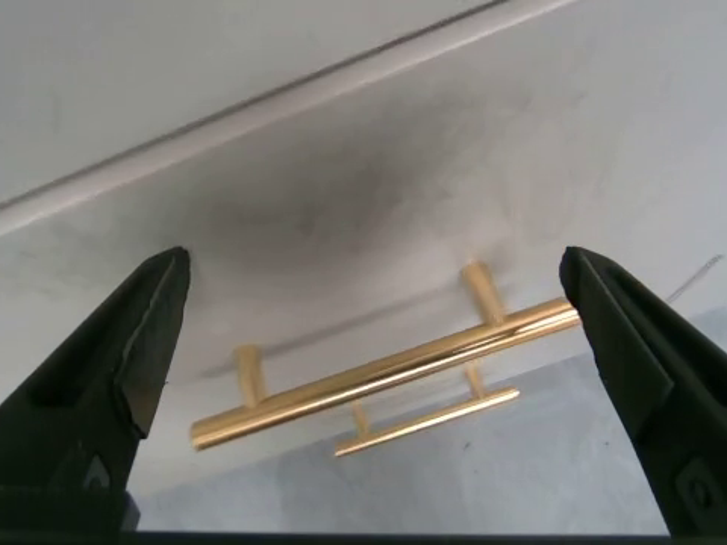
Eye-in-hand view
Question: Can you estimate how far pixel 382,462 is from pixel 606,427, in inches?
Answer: 10 in

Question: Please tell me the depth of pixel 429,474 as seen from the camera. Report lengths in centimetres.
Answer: 58 cm

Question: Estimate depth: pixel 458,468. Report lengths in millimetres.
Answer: 578 mm

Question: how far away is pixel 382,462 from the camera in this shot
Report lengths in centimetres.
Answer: 60 cm

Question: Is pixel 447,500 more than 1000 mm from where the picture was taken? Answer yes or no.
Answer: no

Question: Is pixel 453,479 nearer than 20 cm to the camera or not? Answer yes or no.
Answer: no

